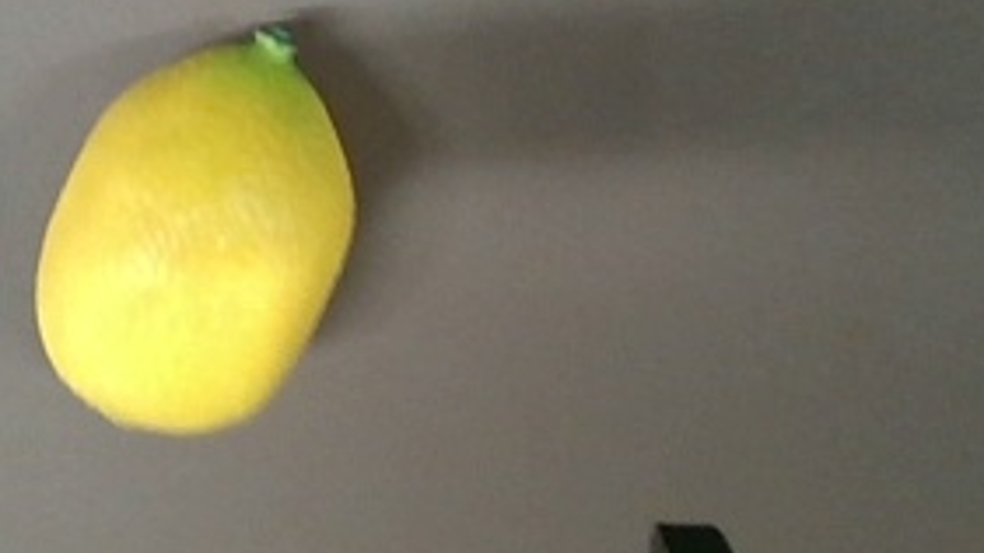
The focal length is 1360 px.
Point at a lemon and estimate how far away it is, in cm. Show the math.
Pixel: (204, 218)
Edge pixels: (109, 415), (292, 49)
Size in pixels = √((292 - 109)² + (415 - 49)²) = 409 px
Actual size ≈ 8.7 cm
Depth = focal length · actual size / size in pixels = 1360 · 8.7 / 409 = 28.9 cm
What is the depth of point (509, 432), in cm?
33.9
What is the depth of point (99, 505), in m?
0.357
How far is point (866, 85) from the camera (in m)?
0.303
